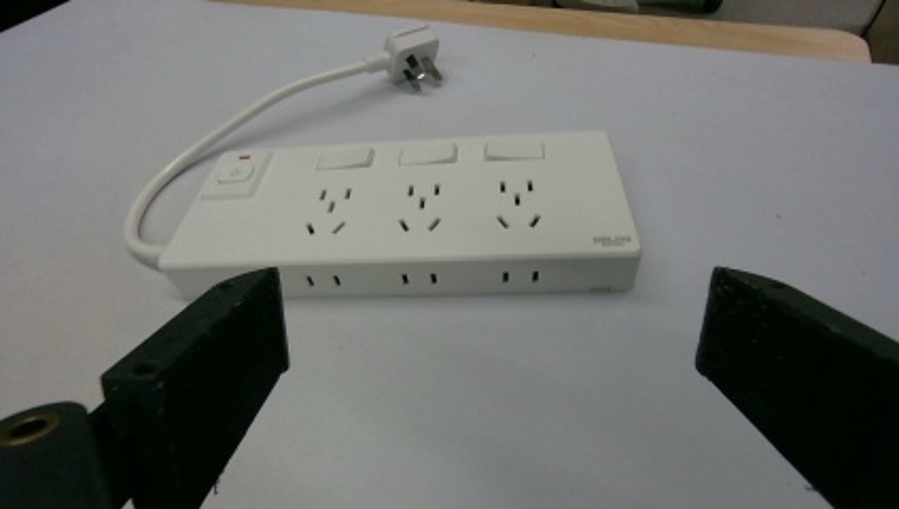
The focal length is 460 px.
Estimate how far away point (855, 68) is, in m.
0.295
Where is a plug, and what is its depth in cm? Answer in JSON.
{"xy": [414, 43], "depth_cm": 31.3}
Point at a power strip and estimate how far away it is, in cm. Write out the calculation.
Location: (488, 215)
Edges: (184, 219), (627, 211)
Size in the image = √((627 − 184)² + (219 − 211)²) = 443 px
Actual size ≈ 20.9 cm
Depth = focal length × actual size / size in the image = 460 × 20.9 / 443 = 21.7 cm
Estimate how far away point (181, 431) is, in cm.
6.2
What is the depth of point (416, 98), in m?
0.326
